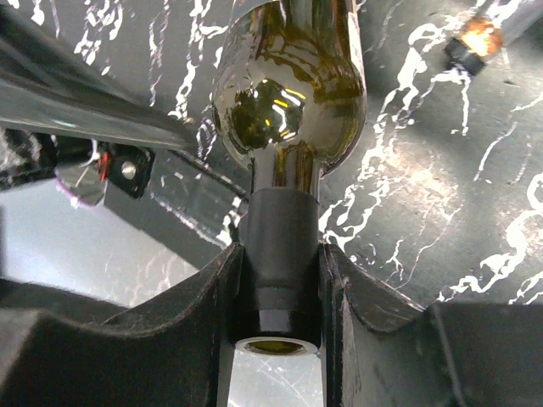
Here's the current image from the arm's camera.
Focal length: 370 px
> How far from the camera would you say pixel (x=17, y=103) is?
11.1 cm
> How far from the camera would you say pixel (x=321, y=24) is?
16.3 cm
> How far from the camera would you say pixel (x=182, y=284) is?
10.0 cm
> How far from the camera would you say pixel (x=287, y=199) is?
13.7 cm
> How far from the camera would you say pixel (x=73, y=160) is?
44.5 cm
